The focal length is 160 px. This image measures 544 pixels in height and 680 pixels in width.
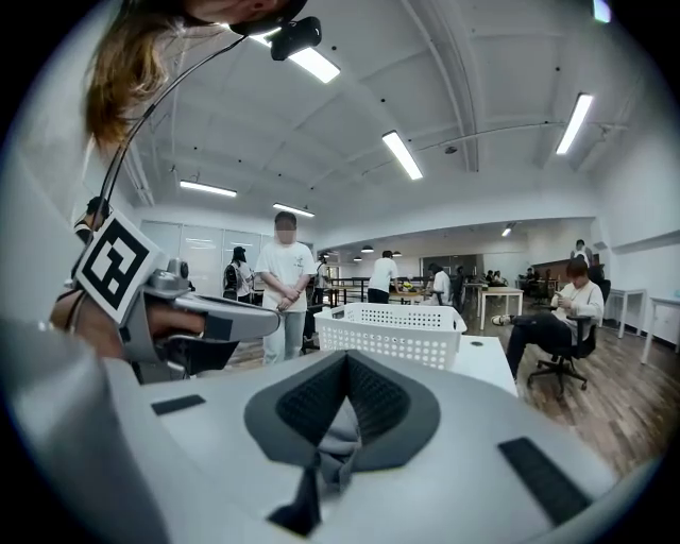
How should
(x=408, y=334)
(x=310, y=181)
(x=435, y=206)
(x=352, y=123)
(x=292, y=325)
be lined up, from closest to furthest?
(x=408, y=334)
(x=292, y=325)
(x=352, y=123)
(x=435, y=206)
(x=310, y=181)

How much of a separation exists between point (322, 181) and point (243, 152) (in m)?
2.198

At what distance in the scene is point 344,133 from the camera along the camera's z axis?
2.557 metres

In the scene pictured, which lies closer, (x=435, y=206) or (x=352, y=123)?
(x=352, y=123)

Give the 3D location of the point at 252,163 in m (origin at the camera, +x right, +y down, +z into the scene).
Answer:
(-2.284, -2.636, 3.169)

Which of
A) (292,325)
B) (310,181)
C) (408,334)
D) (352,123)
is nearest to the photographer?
(408,334)

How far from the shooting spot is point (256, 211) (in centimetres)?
454.2

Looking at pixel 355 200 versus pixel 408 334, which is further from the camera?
pixel 355 200

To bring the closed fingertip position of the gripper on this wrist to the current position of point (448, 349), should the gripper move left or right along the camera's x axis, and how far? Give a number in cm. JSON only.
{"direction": "right", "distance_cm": 20.1}

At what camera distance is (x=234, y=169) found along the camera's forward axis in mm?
3189

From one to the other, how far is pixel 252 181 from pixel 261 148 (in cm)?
126.1

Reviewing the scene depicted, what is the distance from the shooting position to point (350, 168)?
358.6 cm

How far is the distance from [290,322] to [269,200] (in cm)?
501.1

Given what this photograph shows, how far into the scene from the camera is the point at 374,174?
379.9cm

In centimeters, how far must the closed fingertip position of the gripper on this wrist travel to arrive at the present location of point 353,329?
26.0

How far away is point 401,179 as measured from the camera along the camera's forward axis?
3899 mm

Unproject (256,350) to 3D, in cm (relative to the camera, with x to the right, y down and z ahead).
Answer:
(-133.0, 119.3, 207.3)

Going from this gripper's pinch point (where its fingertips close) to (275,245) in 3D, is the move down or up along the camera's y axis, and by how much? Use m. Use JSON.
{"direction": "up", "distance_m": 0.252}

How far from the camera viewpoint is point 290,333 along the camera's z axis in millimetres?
1246

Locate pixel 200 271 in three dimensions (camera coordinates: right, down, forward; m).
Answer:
(-3.863, 0.027, 3.403)

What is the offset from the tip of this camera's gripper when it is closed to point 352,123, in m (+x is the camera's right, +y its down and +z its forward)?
(0.129, -2.734, 2.212)

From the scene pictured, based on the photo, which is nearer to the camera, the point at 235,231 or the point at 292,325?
the point at 292,325

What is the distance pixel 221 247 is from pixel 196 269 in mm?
923

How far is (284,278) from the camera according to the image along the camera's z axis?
1.204m

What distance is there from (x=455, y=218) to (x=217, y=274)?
244.31 inches

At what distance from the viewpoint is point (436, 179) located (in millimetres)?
3378

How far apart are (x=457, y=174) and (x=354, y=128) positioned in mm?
2607
